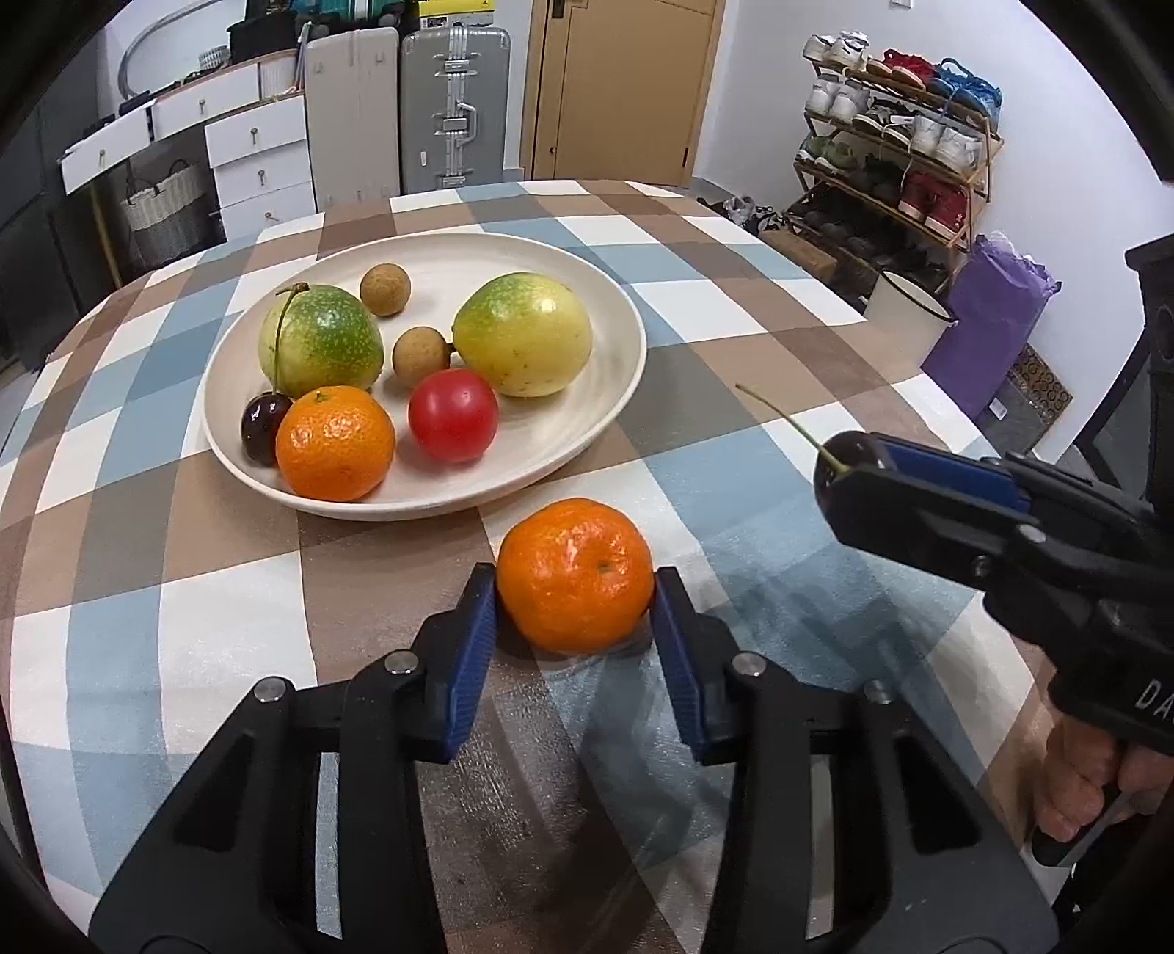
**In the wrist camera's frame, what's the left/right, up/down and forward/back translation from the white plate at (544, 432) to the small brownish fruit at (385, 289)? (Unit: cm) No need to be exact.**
left 9 cm, up 9 cm, forward 3 cm

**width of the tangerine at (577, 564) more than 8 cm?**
no

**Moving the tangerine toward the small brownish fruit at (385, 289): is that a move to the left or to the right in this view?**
left

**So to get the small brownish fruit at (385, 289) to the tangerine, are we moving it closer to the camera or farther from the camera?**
closer

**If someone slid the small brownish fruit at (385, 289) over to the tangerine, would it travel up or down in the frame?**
down

